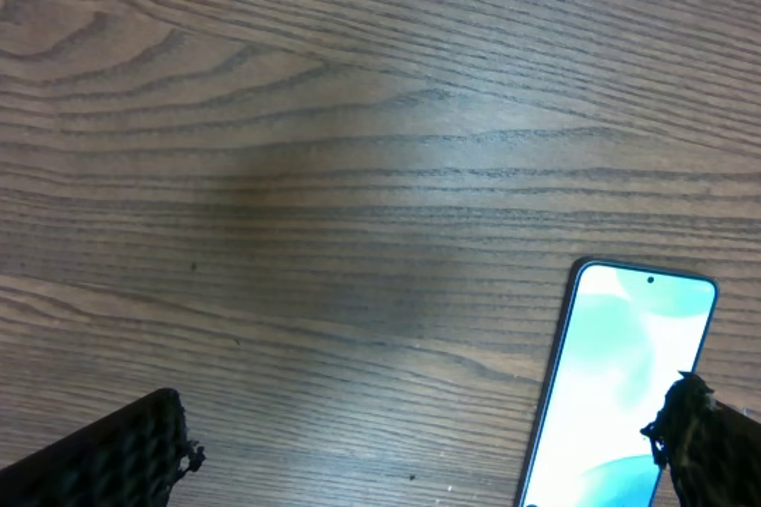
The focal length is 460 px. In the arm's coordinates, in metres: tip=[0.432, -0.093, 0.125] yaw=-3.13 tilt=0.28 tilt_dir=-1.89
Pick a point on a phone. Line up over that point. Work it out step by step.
Phone: pixel (636, 314)
Going straight down, the gripper lands at: (387, 272)
Offset right in the picture ~ 0.124 m
Offset up in the picture ~ -0.021 m
Picture right, in the arm's axes = (cos(yaw), sin(yaw)) = (cos(-3.13), sin(-3.13)) = (-1.000, -0.012)
Picture up, in the arm's axes = (-sin(yaw), cos(yaw)) = (0.012, -1.000)
Move = offset right * picture right + offset up * picture up = 0.124 * (-1.000, -0.012) + (-0.021) * (0.012, -1.000) = (-0.124, 0.020) m
Target = tip + move = (0.432, -0.093) + (-0.124, 0.020) = (0.308, -0.073) m
Length of the move = sqrt((-0.124)**2 + 0.020**2) = 0.126 m
Lined up already (within 0.02 m)? 0.126 >= 0.02, so no
